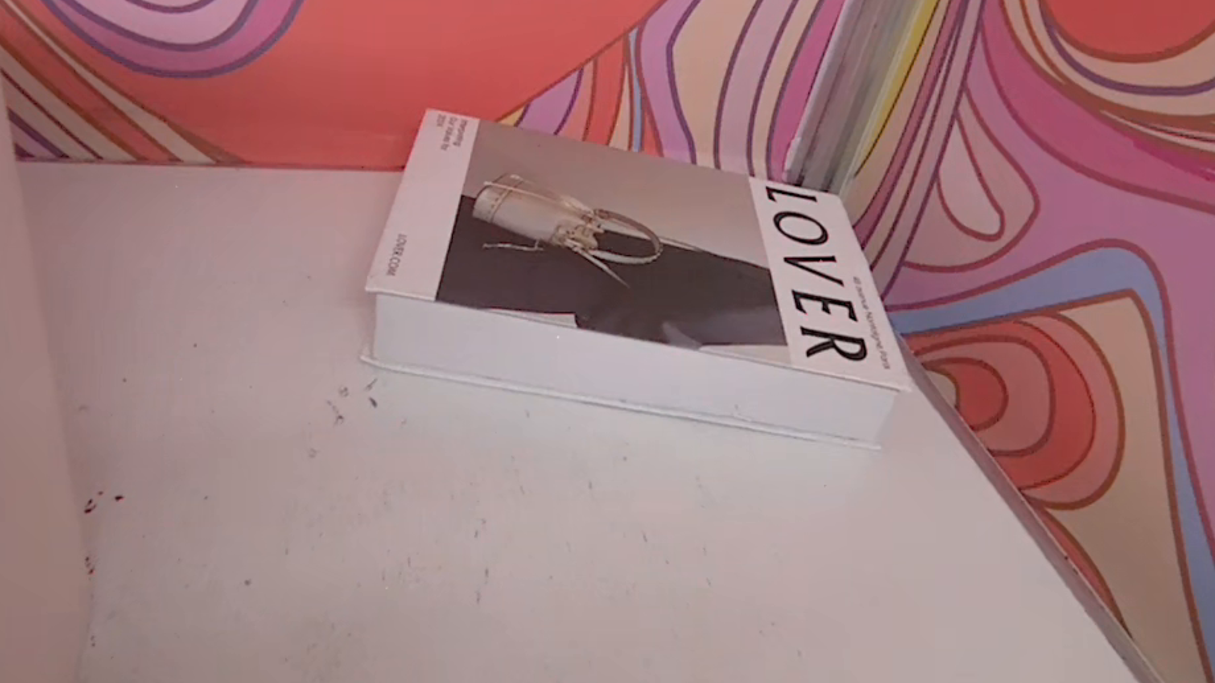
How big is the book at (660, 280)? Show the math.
Actual size ≈ 27.0 cm
Edge pixels: (383, 234), (886, 318)
Apparent size = √((886 - 383)² + (318 - 234)²) = 510 px
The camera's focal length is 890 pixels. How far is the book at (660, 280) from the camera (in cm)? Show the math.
Distance = focal length · actual size / apparent size = 890 · 27.0 / 510 = 47.1 cm
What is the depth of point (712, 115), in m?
0.65
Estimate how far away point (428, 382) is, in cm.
42.3
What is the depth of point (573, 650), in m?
0.34
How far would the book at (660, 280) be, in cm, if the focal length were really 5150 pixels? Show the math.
Distance = focal length · actual size / apparent size = 5150 · 27.0 / 510 = 272.6 cm
